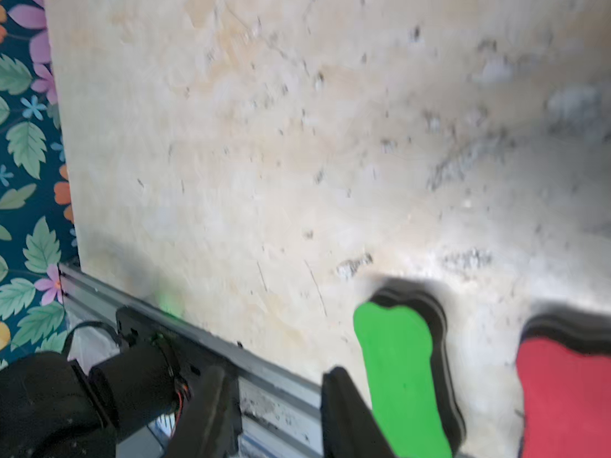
**Which ways, and how much each, should the gripper shift so its fingertips land on the red eraser near (588, 395)? Use a full sentence.**
The hand-frame displacement from the fingertips to the red eraser near (588, 395) is 0.109 meters right, 0.031 meters down and 0.020 meters forward.

